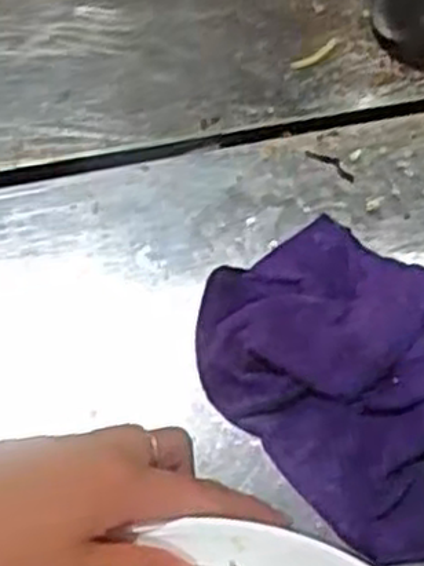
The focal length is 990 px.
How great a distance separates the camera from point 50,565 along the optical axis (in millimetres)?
418

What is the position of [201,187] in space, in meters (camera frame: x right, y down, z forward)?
(-0.007, -0.062, 0.658)

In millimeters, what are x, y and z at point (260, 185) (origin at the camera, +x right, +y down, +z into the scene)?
(32, -64, 660)

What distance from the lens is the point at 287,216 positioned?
0.65 meters

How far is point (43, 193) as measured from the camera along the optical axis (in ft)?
2.16

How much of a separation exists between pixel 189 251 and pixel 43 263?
3.76 inches

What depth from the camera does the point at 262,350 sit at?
593 mm

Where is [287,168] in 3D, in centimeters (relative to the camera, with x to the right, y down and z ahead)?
(5.0, -7.5, 66.3)

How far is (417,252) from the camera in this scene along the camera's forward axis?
645 mm

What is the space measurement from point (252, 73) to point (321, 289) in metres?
0.17

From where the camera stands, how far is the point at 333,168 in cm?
66.0

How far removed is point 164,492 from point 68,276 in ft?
0.76

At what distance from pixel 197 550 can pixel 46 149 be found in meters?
0.32

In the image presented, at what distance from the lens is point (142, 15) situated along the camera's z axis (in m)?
0.70

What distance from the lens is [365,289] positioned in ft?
2.01

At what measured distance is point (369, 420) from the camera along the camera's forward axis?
1.946ft
